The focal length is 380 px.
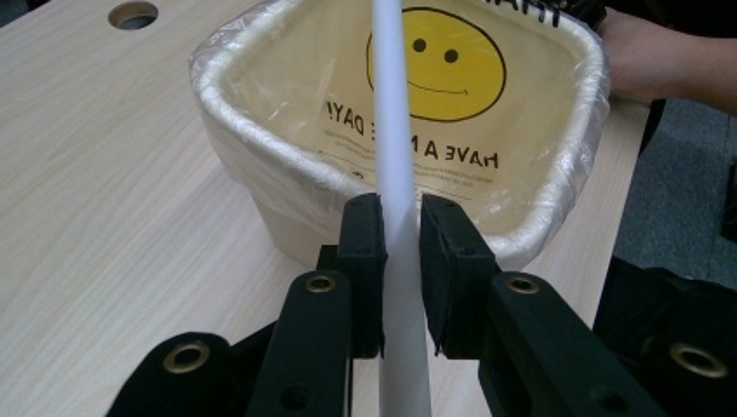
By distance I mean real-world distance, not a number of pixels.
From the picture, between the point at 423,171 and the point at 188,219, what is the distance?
18.3 cm

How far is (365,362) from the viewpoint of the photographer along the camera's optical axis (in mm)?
247

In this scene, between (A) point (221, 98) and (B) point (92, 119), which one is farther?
(B) point (92, 119)

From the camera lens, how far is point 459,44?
231 mm

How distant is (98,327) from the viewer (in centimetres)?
24.7

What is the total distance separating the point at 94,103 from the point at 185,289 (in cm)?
20.6

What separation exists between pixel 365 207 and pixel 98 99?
1.173 ft

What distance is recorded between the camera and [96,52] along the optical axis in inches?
14.52

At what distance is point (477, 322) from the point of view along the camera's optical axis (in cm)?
8.0

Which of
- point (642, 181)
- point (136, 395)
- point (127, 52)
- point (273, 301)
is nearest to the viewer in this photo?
point (136, 395)

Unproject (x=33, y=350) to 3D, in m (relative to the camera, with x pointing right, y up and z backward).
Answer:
(-0.212, -0.090, -0.238)

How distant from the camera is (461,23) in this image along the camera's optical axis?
0.22 metres

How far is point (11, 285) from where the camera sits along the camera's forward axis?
0.838ft

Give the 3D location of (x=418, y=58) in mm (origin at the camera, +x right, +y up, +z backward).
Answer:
(32, 97, -242)

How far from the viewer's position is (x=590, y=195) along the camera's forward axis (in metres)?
0.33

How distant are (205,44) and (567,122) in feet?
0.55

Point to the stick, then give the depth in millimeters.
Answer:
(393, 157), 119 millimeters

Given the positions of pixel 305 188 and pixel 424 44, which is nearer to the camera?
pixel 305 188
